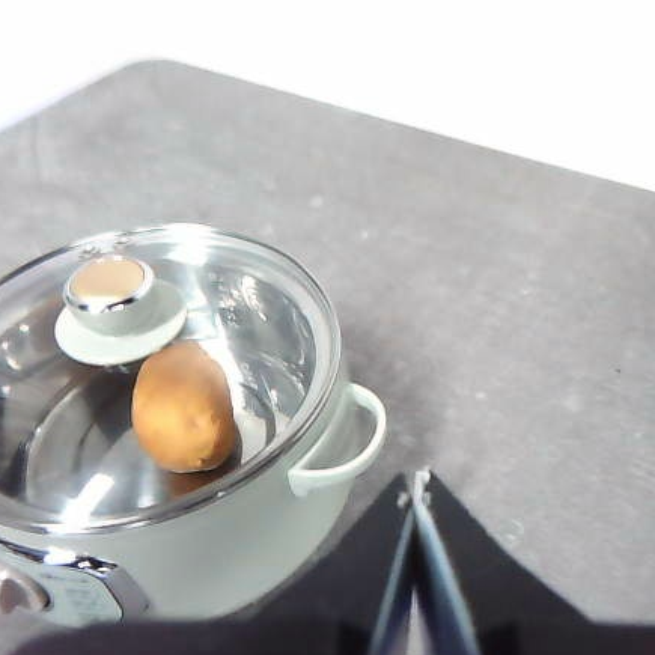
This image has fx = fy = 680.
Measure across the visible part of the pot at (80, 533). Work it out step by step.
Real span ≈ 26.1 cm
Edge pixels: (62, 248), (234, 607)
Span in the image = sqrt((234 - 62)^2 + (607 - 248)^2) = 398 px
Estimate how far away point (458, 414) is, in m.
0.547
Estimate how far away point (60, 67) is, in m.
0.913
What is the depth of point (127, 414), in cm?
49.7
